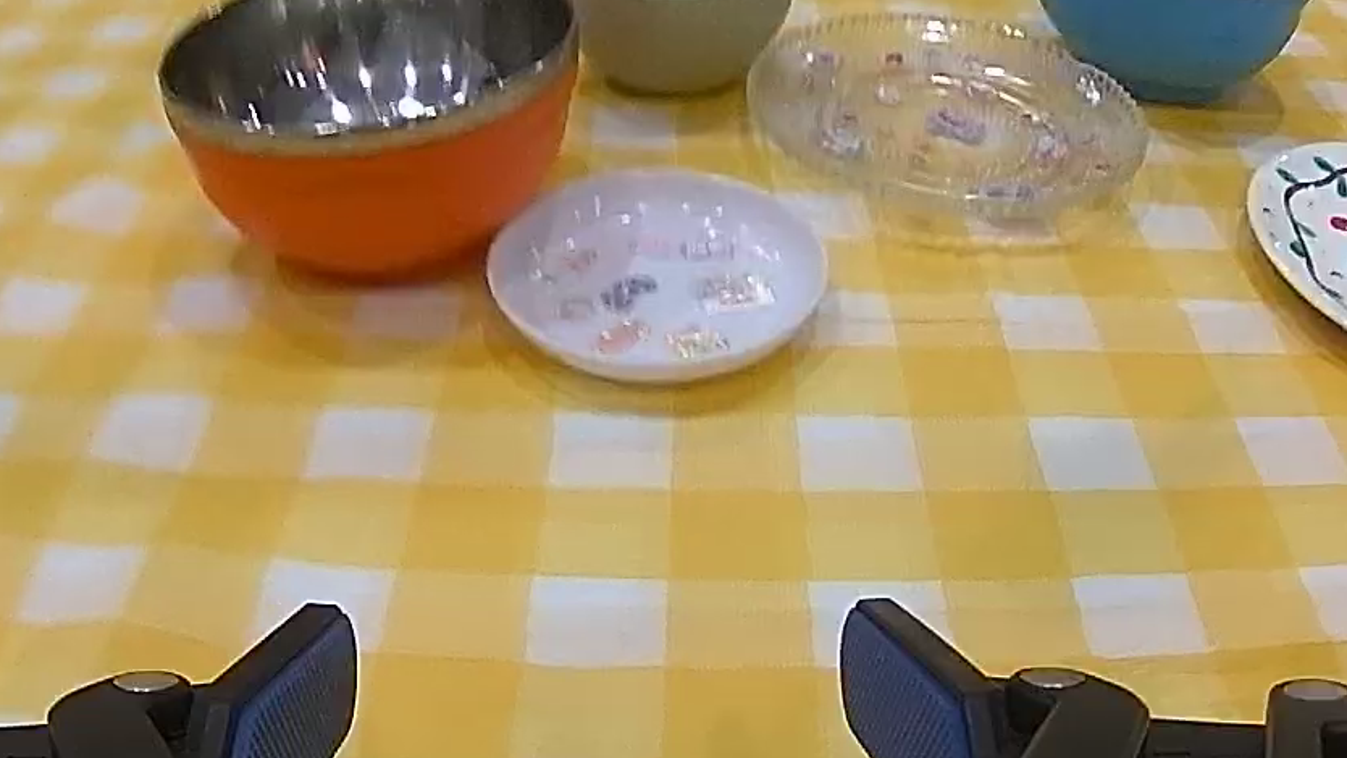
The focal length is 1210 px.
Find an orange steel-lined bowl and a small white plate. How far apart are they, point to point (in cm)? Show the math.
Orange steel-lined bowl: pixel (451, 50), depth ~ 38.1 cm
Small white plate: pixel (640, 277), depth ~ 35.6 cm
Offset in the image plane ~ 9.5 cm
Depth offset = 38.1 - 35.6 = 2.5 cm
Straight-line distance = sqrt(offset in the image plane**2 + depth offset**2) = sqrt(9.5**2 + 2.5**2) = 9.8 cm
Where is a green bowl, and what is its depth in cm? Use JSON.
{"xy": [703, 15], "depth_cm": 40.9}
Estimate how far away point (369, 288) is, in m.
0.361
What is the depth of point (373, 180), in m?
0.310
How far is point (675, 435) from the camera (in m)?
0.307
